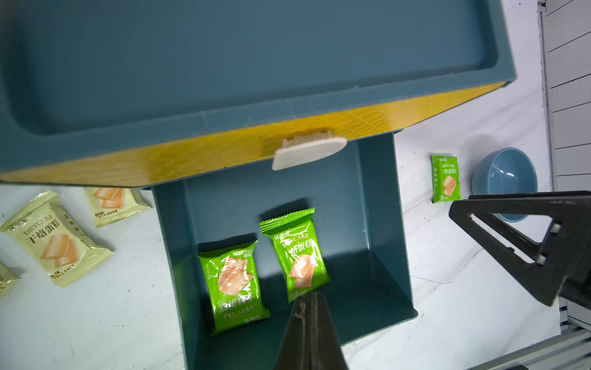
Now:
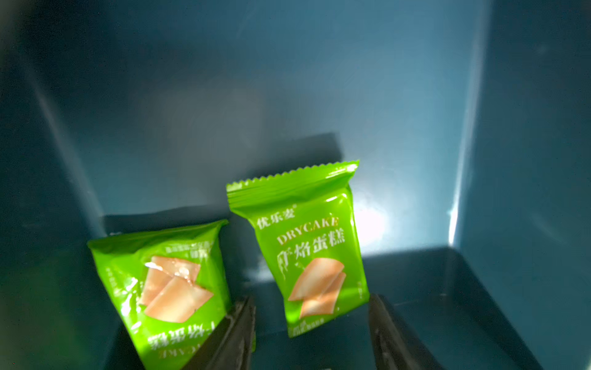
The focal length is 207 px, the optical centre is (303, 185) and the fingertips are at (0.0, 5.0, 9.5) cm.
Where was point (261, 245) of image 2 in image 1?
[276, 248]
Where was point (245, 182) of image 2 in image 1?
[268, 220]
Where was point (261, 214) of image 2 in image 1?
[275, 233]
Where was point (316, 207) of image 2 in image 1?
[298, 229]
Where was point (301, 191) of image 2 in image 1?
[291, 222]
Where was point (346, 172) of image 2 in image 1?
[310, 213]
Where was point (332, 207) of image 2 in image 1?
[305, 228]
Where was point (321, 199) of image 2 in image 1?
[300, 225]
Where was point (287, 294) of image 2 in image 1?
[288, 274]
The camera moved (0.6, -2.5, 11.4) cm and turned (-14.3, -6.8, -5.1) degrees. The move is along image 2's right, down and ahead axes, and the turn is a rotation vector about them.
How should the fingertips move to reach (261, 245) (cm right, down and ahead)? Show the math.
In image 1: (276, 248)
Lens distortion: small
With the camera's turn undone = (276, 248) rotated by (14.3, 6.8, 5.1) degrees = (298, 193)
Parallax in y = 193 - 245 = -52 px
Pixels from centre = 193 - 185 = 8 px
Depth = (focal length · move down - pixels from centre · move ahead) / parallax = (207 · (-2.5) - 8 · 11.4) / (-52) = (-517.5 - 91.2) / (-52) = -608.7 / (-52) = 11.7 cm
Right of the camera ≈ -2.4 cm
Down from the camera ≈ 3.2 cm
From the fingertips = (right, down, depth) - fingertips = (-2.4, 3.2, 11.7) - (0.0, 5.0, 9.5) = (-2.4, -1.8, 2.2) cm
Would closing now pinch that exact spot? no
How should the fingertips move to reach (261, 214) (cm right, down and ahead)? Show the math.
In image 1: (275, 233)
Lens distortion: small, but non-square pixels can throw off triangulation
Estimated depth ≈ 10.5 cm
Right of the camera = (x - centre x) · depth / focal length = (261 - 303) · 10.5 / 207 = -2.1 cm
Down from the camera = (y - centre y) · depth / focal length = (214 - 185) · 10.5 / 207 = 1.5 cm
From the fingertips = (right, down, depth) - fingertips = (-2.1, 1.5, 10.5) - (0.0, 5.0, 9.5) = (-2.1, -3.5, 1.0) cm
Would closing now pinch that exact spot? no
